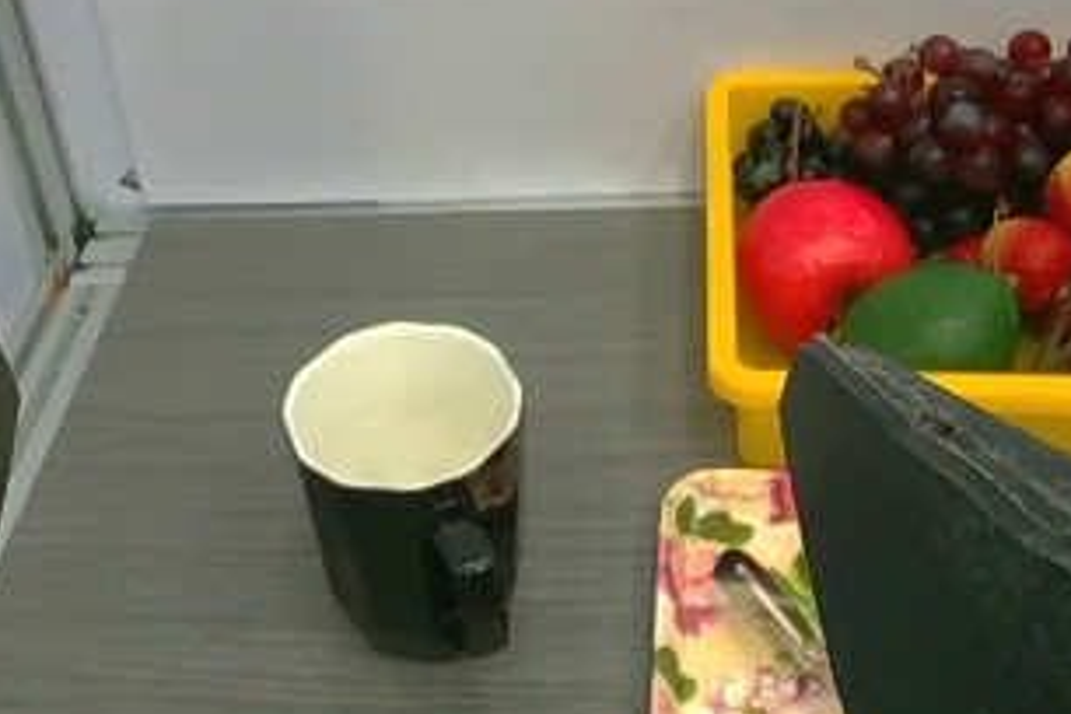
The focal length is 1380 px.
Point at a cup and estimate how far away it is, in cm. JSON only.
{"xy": [407, 411], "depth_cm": 51.9}
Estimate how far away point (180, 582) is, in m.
0.563
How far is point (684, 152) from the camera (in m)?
0.750
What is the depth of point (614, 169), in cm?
76.6
